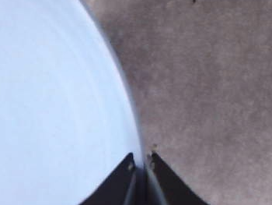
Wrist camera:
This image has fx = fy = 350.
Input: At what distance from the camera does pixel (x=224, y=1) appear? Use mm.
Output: 300 mm
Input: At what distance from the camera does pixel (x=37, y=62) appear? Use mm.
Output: 163 mm
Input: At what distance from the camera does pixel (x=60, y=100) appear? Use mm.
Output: 164 mm
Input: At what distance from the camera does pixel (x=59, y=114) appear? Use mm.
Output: 167 mm
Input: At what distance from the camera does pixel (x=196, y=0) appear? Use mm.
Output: 310 mm
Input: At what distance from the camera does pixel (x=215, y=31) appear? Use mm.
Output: 299 mm
